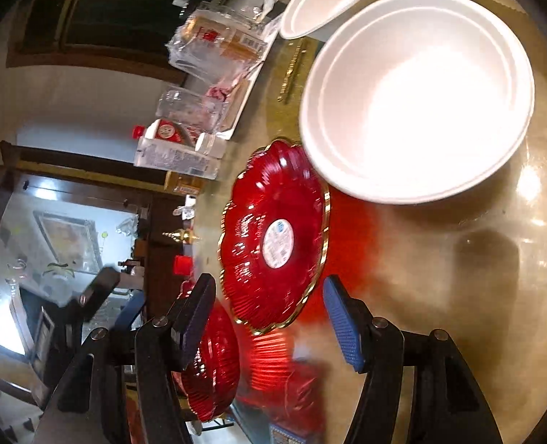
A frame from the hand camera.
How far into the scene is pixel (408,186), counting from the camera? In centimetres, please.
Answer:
6.6 centimetres or so.
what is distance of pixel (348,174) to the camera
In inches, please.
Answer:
It's about 3.6 inches away.
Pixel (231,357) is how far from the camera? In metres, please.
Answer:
The depth is 0.196 metres.
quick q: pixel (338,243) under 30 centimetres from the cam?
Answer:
Yes.
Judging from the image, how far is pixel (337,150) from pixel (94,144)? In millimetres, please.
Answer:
2023 millimetres
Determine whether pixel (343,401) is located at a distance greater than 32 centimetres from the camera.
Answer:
No.
